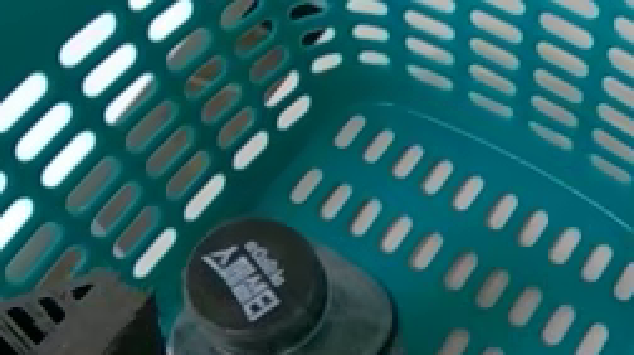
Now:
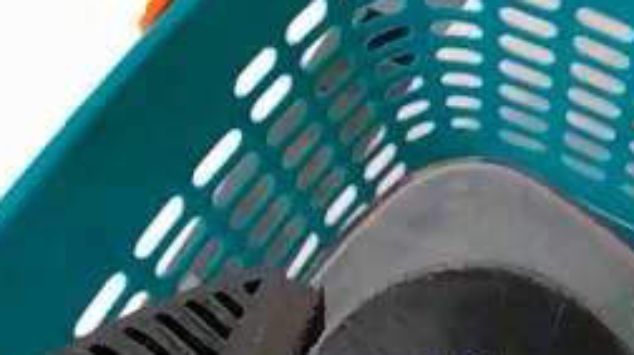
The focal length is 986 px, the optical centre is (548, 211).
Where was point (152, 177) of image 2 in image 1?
[10, 43]
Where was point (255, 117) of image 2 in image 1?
[134, 3]
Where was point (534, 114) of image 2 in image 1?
[440, 45]
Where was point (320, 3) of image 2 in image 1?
out of view
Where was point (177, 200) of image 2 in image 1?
[42, 77]
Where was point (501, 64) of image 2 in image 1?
out of view
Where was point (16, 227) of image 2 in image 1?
out of view
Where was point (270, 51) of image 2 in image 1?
out of view
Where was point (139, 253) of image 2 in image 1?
out of view
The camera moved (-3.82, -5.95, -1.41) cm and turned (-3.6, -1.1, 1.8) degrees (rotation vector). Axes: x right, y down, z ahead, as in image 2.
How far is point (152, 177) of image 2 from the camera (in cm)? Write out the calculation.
In image 1: (10, 43)
Lens distortion: small
With the camera's turn undone = (10, 43) rotated by (3.6, 1.1, -1.8) degrees = (22, -3)
Disparity in y = -3 - 177 = -180 px
Pixels from centre = -3 - 211 = -214 px
Depth = (focal length * move down - pixels from centre * move ahead) / disparity = (986 * (-5.95) - (-214) * (-1.41)) / (-180) = (-5866.7 - 301.74) / (-180) = -6168.44 / (-180) = 34.3 cm
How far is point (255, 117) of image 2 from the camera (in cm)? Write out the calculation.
In image 1: (134, 3)
Lens distortion: small
With the camera's turn undone = (134, 3) rotated by (3.6, 1.1, -1.8) degrees = (143, -48)
Disparity in y = -48 - 117 = -165 px
Pixels from centre = -48 - 211 = -259 px
Depth = (focal length * move down - pixels from centre * move ahead) / disparity = (986 * (-5.95) - (-259) * (-1.41)) / (-165) = (-5866.7 - 365.19) / (-165) = -6231.89 / (-165) = 37.8 cm
